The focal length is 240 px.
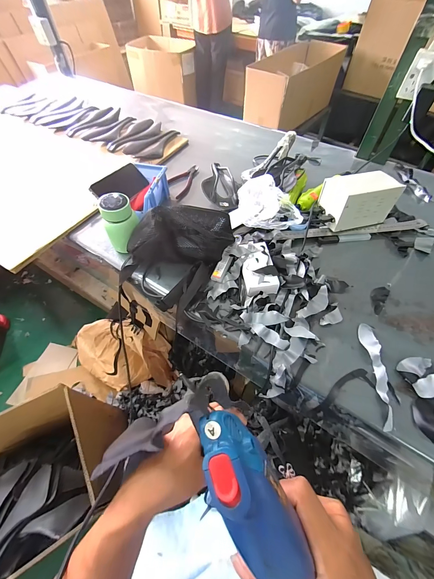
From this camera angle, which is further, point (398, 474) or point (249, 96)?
point (249, 96)

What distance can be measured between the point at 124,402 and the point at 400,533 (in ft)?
3.696

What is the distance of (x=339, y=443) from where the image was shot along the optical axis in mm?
936

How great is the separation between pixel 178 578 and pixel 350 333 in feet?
1.531

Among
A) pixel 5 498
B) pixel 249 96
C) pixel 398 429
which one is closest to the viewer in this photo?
pixel 398 429

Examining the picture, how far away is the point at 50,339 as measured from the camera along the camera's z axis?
1457 mm

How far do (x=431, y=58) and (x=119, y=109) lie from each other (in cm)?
104.3

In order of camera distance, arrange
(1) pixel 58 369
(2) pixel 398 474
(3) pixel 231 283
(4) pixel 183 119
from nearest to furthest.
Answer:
(3) pixel 231 283
(2) pixel 398 474
(4) pixel 183 119
(1) pixel 58 369

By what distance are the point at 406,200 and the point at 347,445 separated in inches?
35.19

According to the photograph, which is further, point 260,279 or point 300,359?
point 260,279

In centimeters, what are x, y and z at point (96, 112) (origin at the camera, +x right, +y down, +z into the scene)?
(-50.4, -74.3, 101.4)

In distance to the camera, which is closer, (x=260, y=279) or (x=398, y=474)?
(x=260, y=279)

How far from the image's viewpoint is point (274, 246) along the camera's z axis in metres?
0.566

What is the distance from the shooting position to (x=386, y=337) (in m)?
0.452

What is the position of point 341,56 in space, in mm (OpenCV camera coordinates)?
(966, -1810, 1881)

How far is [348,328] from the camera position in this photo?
18.64 inches

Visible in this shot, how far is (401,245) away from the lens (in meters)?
0.578

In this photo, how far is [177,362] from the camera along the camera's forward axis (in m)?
1.075

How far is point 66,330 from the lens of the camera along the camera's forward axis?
1493 millimetres

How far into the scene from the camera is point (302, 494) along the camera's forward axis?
17.2 centimetres

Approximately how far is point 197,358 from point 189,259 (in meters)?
0.623

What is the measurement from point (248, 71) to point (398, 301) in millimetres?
1902

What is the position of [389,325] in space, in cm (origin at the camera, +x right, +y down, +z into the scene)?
(33.5, 7.1, 47.1)
